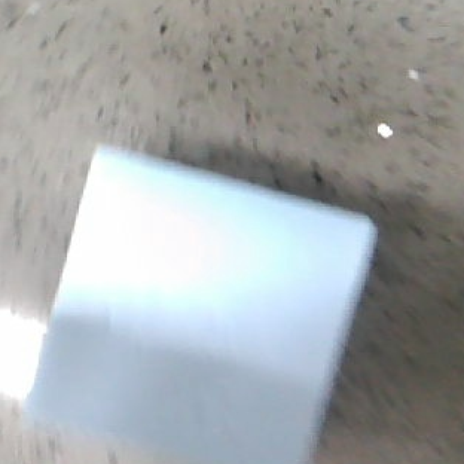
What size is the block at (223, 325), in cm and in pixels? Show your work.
True span ≈ 5.8 cm
Opposite edges: (61, 279), (340, 358)
Span in pixels = √((340 − 61)² + (358 − 279)²) = 290 px
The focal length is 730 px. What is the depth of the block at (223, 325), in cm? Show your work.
Distance from the camera = focal length × true span ÷ span in pixels = 730 × 5.8 ÷ 290 = 14.6 cm
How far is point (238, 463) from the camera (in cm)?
14.5
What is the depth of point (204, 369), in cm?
14.5
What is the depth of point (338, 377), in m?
0.204
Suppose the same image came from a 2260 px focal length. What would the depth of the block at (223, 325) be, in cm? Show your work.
Distance from the camera = focal length × true span ÷ span in pixels = 2260 × 5.8 ÷ 290 = 45.2 cm
